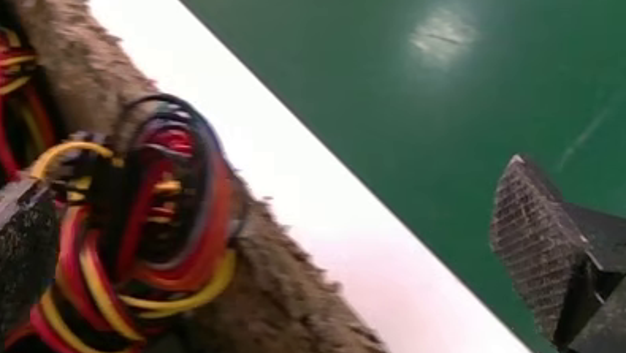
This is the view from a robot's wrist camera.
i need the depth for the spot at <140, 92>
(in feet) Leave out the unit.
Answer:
0.7
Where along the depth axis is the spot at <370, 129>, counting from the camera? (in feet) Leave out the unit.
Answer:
4.4
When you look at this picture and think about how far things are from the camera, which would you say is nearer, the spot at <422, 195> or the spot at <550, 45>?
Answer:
spot at <422, 195>
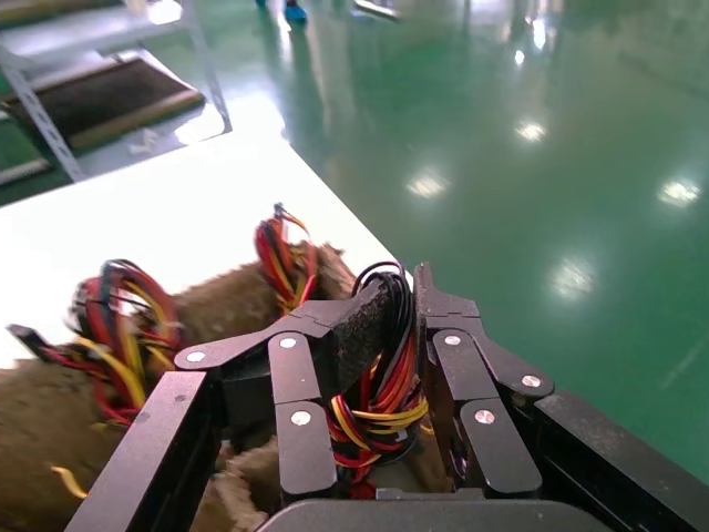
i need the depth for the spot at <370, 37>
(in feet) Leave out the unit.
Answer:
10.1
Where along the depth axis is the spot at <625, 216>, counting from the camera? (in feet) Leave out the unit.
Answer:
5.3
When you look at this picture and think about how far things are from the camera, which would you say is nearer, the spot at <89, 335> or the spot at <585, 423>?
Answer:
spot at <585, 423>
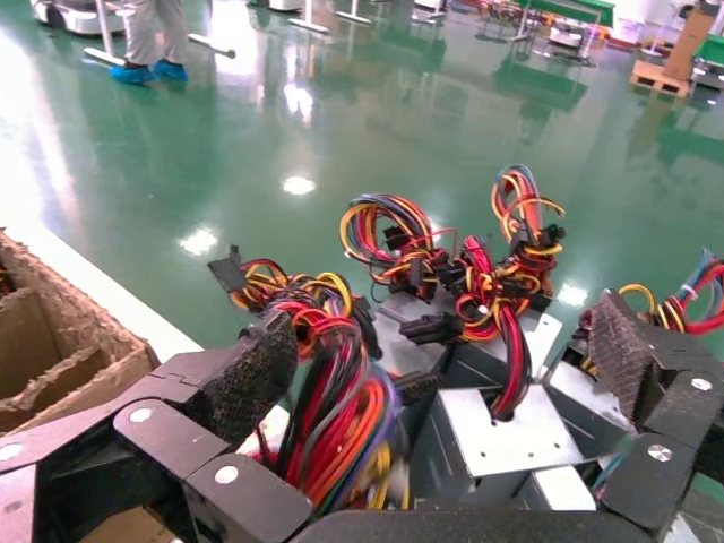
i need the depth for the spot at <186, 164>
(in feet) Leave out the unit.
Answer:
8.4
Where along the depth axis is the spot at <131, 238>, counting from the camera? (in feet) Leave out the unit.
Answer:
6.8
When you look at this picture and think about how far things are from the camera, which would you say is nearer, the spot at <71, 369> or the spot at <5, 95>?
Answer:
spot at <71, 369>
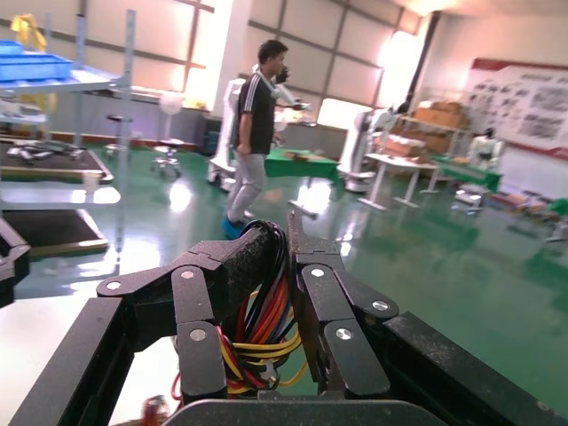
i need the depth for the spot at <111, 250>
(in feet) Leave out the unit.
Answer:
6.2
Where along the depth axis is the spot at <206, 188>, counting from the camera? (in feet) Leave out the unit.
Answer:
14.5
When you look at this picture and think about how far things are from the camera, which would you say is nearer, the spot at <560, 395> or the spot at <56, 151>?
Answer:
spot at <56, 151>
